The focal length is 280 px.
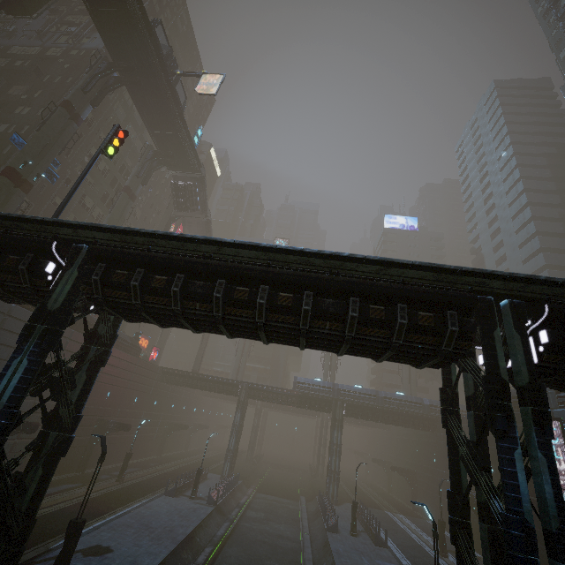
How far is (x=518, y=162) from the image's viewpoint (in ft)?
165

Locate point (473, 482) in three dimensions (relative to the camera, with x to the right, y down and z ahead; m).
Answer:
(5.16, 5.39, 7.62)

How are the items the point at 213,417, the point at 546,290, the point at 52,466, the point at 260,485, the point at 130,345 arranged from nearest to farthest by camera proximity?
the point at 546,290
the point at 52,466
the point at 130,345
the point at 260,485
the point at 213,417

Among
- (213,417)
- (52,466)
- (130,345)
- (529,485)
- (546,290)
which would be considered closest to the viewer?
(546,290)

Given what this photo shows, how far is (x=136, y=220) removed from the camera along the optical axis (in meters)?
49.1

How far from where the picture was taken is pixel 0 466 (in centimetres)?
766

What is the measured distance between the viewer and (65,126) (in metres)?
26.9

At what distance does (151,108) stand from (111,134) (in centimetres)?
2118

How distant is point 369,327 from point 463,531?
6342mm

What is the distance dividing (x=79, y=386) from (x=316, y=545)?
82.1 ft

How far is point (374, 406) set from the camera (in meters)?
38.5

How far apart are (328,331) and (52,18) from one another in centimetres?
6180

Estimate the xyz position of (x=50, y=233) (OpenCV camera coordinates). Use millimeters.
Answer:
(-8075, -1707, 9844)

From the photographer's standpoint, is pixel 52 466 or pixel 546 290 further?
pixel 52 466

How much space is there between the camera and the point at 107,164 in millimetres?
41125

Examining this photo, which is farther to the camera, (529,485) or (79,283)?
(529,485)

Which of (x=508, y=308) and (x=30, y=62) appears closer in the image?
(x=508, y=308)

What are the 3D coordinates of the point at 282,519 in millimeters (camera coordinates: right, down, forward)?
(46, 24687, 29422)

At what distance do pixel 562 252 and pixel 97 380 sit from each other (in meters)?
64.8

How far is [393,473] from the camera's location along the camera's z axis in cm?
5162

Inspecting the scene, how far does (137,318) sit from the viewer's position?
34.1 feet

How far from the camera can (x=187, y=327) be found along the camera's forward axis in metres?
9.89

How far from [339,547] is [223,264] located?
1002 inches
